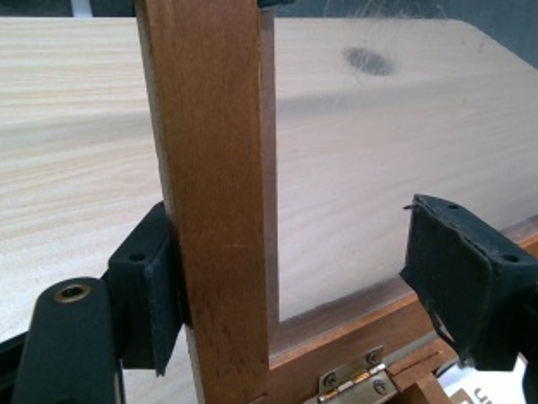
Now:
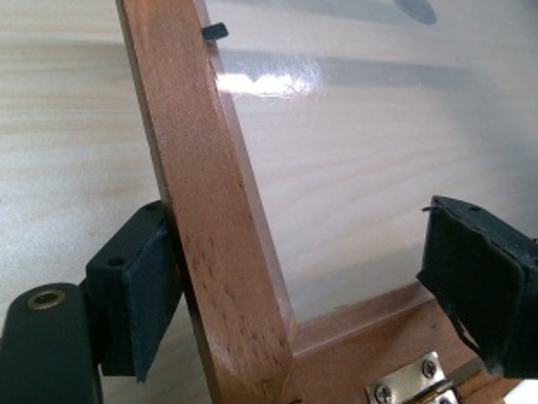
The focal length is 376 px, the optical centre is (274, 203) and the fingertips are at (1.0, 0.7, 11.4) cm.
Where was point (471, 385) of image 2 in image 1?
[401, 364]
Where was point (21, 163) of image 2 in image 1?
[51, 250]
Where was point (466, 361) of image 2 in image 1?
[404, 347]
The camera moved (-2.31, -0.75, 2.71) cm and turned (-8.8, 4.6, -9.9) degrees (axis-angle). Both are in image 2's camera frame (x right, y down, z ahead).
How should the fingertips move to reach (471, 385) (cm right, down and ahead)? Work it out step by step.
Match in image 1: (401, 364)
Lens distortion: small
Without the rotation = (401, 364) rotated by (8.8, -4.6, 9.9) degrees = (340, 312)
Parallax in x = 340 - 471 = -131 px
Pixels from centre = 340 - 274 = 66 px
Depth = (focal length * move right - pixels from centre * move ahead) / parallax = (376 * (-2.31) - 66 * 2.71) / (-131) = (-868.56 - 178.86) / (-131) = -1047.42 / (-131) = 8.0 cm
Right of the camera = (x - centre x) * depth / focal length = (471 - 274) * 8.0 / 376 = 4.2 cm
Down from the camera = (y - centre y) * depth / focal length = (385 - 203) * 8.0 / 376 = 3.9 cm
Offset = (right, down, depth) - fingertips = (4.2, 3.9, 8.0) - (1.0, 0.7, 11.4) = (3.2, 3.2, -3.4) cm
If I closed now, would that point be between the fingertips? no
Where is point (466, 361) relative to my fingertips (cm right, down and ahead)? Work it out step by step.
Match in image 1: (404, 347)
Lens distortion: small
Without the rotation = (404, 347) rotated by (8.8, -4.6, 9.9) degrees = (346, 298)
Parallax in x = 346 - 466 = -120 px
Pixels from centre = 346 - 274 = 72 px
Depth = (focal length * move right - pixels from centre * move ahead) / parallax = (376 * (-2.31) - 72 * 2.71) / (-120) = (-868.56 - 195.12) / (-120) = -1063.68 / (-120) = 8.9 cm
Right of the camera = (x - centre x) * depth / focal length = (466 - 274) * 8.9 / 376 = 4.5 cm
Down from the camera = (y - centre y) * depth / focal length = (361 - 203) * 8.9 / 376 = 3.7 cm
Offset = (right, down, depth) - fingertips = (4.5, 3.7, 8.9) - (1.0, 0.7, 11.4) = (3.5, 3.0, -2.5) cm
If I closed now, would that point be between the fingertips? no
